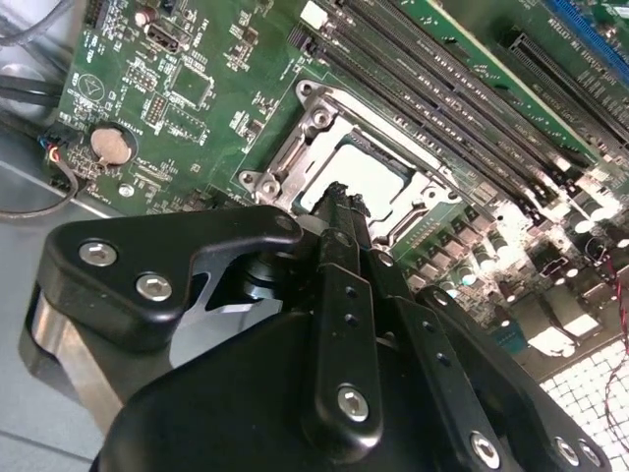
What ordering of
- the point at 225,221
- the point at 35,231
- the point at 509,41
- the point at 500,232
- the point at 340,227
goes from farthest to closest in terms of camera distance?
the point at 500,232 → the point at 35,231 → the point at 509,41 → the point at 340,227 → the point at 225,221

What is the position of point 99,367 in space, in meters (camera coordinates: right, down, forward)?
(-0.035, 0.022, 0.063)

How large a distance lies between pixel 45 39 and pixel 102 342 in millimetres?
190

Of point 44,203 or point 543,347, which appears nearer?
point 44,203

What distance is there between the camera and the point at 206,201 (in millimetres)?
211

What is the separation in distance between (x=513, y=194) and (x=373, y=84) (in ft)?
0.305

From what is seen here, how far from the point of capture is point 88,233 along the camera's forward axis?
74mm

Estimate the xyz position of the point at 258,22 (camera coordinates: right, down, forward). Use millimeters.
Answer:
(-23, -90, 165)

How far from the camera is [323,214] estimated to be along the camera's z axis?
0.477ft

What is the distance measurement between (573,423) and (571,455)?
0.039 feet

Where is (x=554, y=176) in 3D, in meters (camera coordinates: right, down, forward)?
(0.120, -0.029, 0.192)

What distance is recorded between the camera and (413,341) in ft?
0.278

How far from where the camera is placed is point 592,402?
8.23 inches

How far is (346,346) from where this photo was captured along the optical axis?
0.244ft

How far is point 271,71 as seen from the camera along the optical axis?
6.94 inches

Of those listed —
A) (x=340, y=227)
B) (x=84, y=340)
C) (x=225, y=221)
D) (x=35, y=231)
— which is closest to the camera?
(x=84, y=340)

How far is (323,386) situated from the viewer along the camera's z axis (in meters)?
0.063

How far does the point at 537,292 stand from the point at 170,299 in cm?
24.0

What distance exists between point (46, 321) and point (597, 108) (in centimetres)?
21.1

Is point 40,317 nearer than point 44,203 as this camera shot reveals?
Yes

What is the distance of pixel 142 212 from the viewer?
22.5cm

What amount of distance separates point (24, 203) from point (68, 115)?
0.050 m

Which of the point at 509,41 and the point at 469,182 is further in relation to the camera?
the point at 469,182
